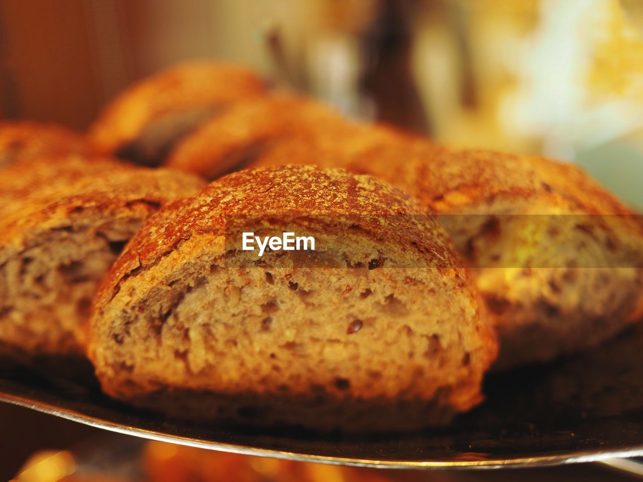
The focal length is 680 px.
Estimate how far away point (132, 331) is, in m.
0.169
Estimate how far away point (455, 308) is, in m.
0.164
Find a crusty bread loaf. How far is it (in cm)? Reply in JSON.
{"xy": [294, 308], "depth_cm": 16.7}
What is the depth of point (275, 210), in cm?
15.3
